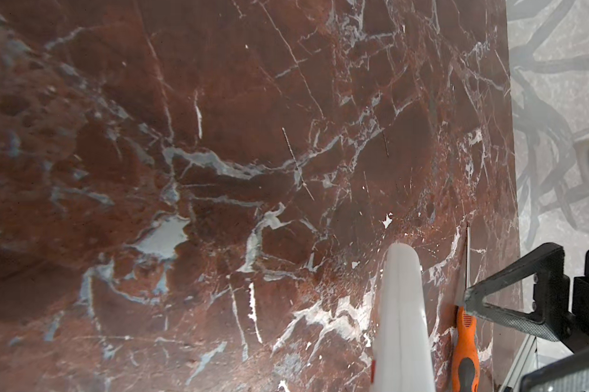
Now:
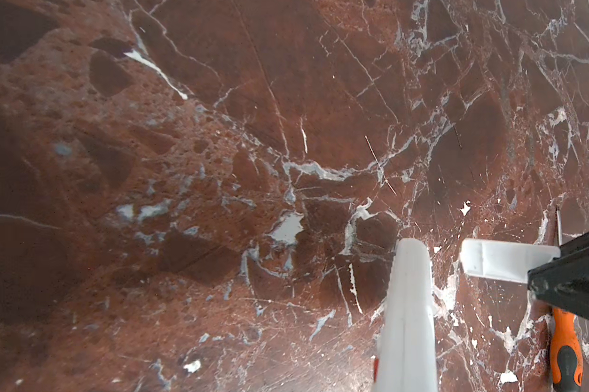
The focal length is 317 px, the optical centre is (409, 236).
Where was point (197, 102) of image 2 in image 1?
[12, 34]
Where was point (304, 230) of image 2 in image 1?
[189, 240]
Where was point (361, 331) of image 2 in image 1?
[259, 364]
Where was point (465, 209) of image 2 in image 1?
[387, 222]
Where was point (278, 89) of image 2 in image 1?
[163, 45]
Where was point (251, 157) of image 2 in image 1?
[110, 133]
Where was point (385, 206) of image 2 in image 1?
[300, 214]
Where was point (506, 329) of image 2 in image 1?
hidden
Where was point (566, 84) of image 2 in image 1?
[484, 106]
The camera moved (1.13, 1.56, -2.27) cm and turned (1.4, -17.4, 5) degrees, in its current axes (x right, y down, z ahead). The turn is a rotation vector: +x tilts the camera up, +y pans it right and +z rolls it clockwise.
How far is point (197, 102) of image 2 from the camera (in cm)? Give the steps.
In image 1: (12, 34)
Lens distortion: small, but non-square pixels can throw off triangulation
Estimated depth ≈ 16.1 cm
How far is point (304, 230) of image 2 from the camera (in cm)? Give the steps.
In image 1: (189, 240)
Lens distortion: small
With the camera's turn undone = (189, 240) rotated by (-1.4, 17.4, -5) degrees = (311, 259)
Parallax in y = 259 − 230 = 29 px
Pixels from centre = 259 − 236 = 23 px
Depth = (focal length × move down − pixels from centre × move ahead) / parallax = (317 × 1.56 − 23 × (-2.27)) / 29 = (494.52 − (-52.21)) / 29 = 546.73 / 29 = 18.9 cm
